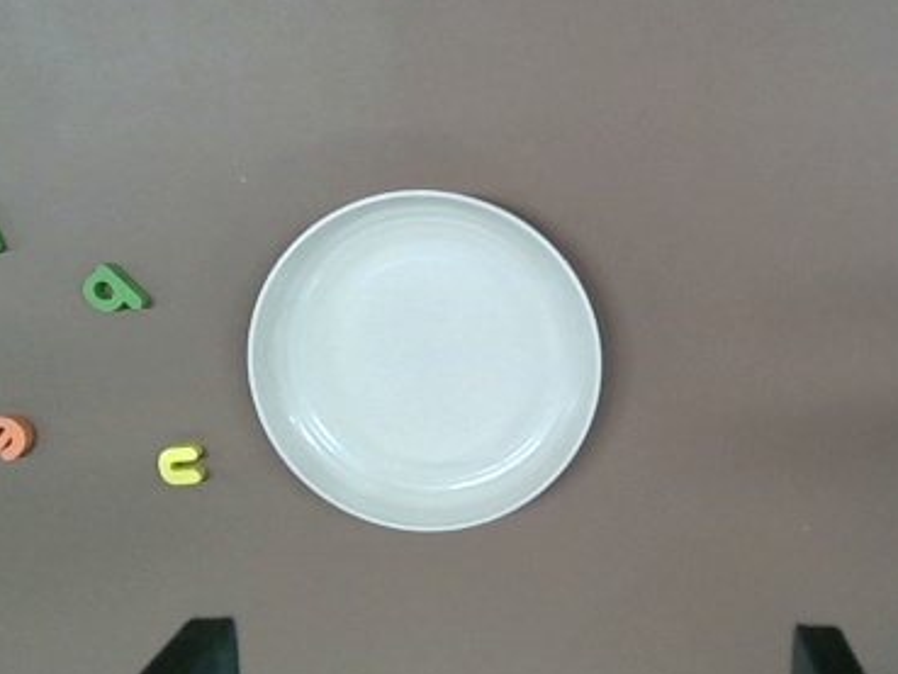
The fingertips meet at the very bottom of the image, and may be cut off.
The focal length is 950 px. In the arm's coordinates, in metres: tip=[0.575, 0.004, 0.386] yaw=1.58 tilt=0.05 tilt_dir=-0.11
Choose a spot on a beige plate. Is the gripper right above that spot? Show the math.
Beige plate: pixel (424, 358)
Going straight down, the gripper lands at: (563, 298)
Error right in the image: about -0.081 m
Error up in the image: about -0.038 m
Image right, in the arm's axes = (cos(yaw), sin(yaw)) = (cos(1.58), sin(1.58)) = (-0.009, 1.000)
Image up, in the arm's axes = (-sin(yaw), cos(yaw)) = (-1.000, -0.009)
Move = error right * image right + error up * image up = -0.081 * (-0.009, 1.000) + (-0.038) * (-1.000, -0.009) = (0.039, -0.081) m
New position = tip + move = (0.575, 0.004) + (0.039, -0.081) = (0.614, -0.077) m
Distance to move = sqrt(0.039^2 + (-0.081)^2) = 0.090 m
Lined up (within 0.02 m)? 0.090 >= 0.02, so no
